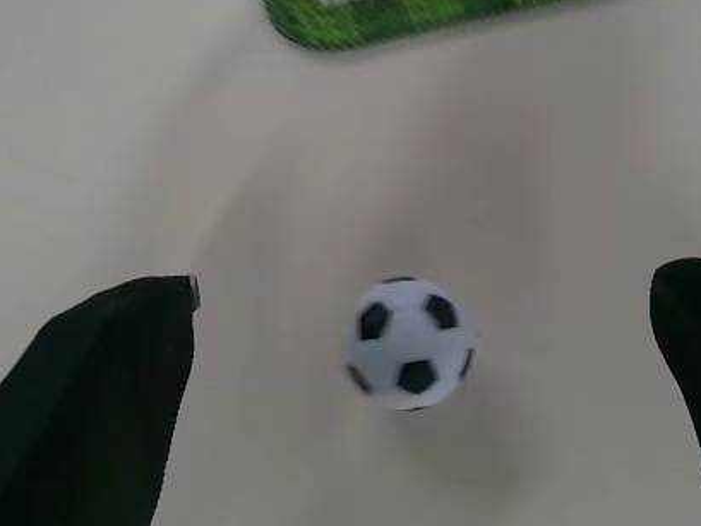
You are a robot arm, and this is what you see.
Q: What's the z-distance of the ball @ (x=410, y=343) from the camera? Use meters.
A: The ball @ (x=410, y=343) sits about 0.113 meters away.
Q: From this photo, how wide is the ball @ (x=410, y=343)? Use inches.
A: roughly 0.8 inches
